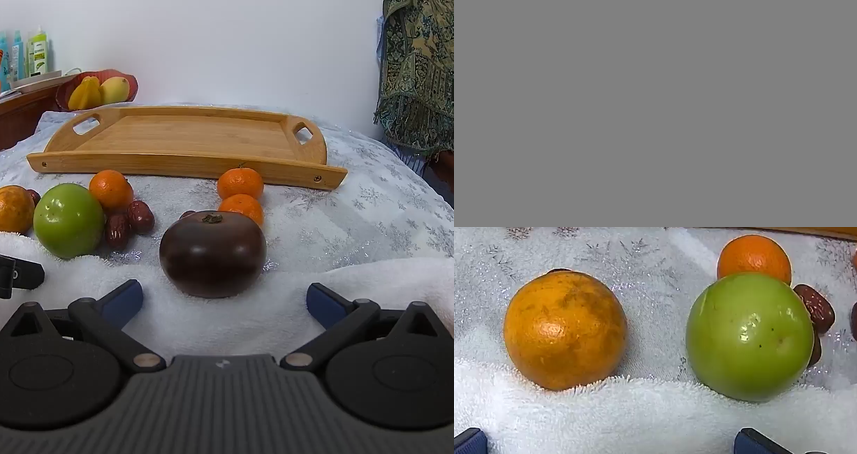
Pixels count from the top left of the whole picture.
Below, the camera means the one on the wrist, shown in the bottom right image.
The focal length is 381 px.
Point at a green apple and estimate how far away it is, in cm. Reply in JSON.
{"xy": [750, 337], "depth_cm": 14.3}
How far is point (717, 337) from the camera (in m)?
0.15
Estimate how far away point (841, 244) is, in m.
0.25
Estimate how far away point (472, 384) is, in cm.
15.7
